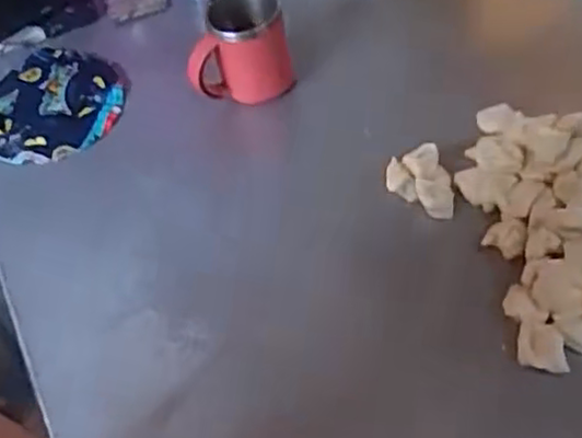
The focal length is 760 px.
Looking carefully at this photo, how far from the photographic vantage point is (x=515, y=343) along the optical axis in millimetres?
656

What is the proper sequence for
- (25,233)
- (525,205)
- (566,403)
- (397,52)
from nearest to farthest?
1. (566,403)
2. (525,205)
3. (25,233)
4. (397,52)

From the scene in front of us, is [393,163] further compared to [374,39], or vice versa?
[374,39]

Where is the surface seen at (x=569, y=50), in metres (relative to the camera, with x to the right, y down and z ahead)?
(0.370, -0.223, 1.018)

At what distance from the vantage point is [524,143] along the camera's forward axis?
733mm

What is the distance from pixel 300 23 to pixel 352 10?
0.307ft

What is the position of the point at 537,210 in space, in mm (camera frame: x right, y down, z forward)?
(228, -8, 700)

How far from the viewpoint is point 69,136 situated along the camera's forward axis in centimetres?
91.6

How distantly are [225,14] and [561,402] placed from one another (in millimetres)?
516

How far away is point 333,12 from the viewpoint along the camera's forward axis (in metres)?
1.15

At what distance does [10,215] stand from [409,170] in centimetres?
46.2

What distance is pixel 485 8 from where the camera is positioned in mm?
1058

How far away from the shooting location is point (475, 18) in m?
1.07

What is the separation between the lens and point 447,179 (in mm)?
768

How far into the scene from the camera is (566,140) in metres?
0.70

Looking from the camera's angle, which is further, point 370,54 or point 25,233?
point 370,54

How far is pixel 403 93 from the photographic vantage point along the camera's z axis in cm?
114.9

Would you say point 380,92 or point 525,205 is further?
point 380,92

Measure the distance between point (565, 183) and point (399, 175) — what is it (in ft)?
0.53

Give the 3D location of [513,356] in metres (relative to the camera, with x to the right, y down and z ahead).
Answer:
(0.195, 0.120, 0.657)

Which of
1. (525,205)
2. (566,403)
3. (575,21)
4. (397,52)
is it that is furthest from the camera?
(397,52)

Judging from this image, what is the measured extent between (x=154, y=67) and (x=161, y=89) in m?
0.07

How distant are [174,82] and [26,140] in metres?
0.20
